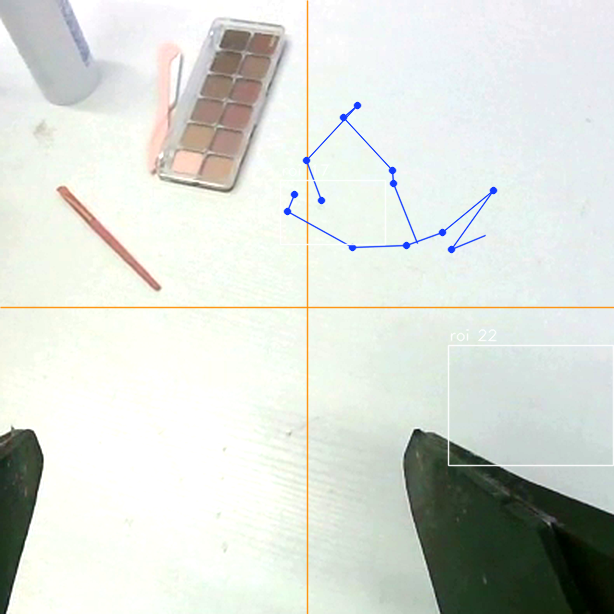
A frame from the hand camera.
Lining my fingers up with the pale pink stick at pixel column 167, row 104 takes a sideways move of 3.7 centimetres left.
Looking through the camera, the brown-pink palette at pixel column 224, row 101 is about 40.4 centimetres away.
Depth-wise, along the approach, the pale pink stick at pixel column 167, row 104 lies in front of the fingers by 31.8 centimetres.
